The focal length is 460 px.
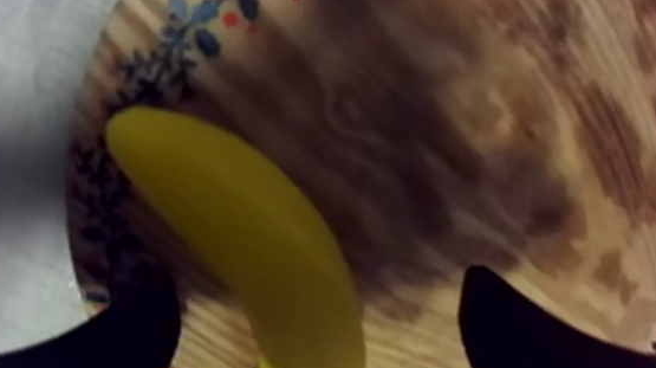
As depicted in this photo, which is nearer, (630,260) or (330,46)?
(330,46)

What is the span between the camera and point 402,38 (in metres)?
0.113

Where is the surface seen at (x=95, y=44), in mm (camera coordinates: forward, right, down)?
(105, -61, -37)

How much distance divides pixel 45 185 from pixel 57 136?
17 millimetres

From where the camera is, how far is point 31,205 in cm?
12.3

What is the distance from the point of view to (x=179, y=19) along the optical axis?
3.90 inches

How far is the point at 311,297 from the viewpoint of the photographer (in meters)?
0.106

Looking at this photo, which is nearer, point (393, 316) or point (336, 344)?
point (336, 344)

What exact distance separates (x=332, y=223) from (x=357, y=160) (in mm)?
21

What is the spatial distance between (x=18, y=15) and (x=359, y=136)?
0.102 metres

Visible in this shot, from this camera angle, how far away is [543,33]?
0.383 ft

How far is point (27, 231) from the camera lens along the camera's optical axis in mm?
127

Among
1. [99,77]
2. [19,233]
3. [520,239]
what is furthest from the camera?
[520,239]

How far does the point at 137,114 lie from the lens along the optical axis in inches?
3.49

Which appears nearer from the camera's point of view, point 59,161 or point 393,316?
point 59,161

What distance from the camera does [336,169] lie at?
0.128 m

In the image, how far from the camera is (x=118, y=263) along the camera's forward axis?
4.92 inches

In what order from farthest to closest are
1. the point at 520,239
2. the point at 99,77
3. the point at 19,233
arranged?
the point at 520,239 > the point at 19,233 > the point at 99,77

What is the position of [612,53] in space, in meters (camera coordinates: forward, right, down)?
(0.121, 0.090, -0.041)

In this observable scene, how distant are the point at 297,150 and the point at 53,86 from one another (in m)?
0.071

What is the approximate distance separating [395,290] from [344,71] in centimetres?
7.6

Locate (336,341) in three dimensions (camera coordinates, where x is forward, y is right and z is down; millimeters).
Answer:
(114, 2, 41)

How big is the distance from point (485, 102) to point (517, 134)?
0.016 m
